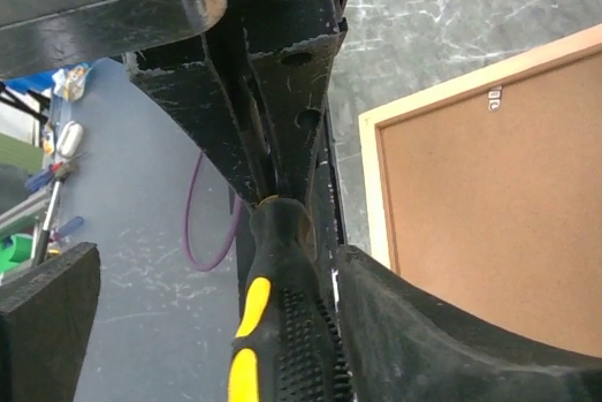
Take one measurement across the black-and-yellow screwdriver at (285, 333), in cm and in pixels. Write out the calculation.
Physical size ≈ 2.5 cm
Edges: (236, 333), (337, 333)
Apparent size = 337 - 236 = 101 px
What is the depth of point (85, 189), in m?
0.780
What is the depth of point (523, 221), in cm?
35.0
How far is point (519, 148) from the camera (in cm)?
36.6
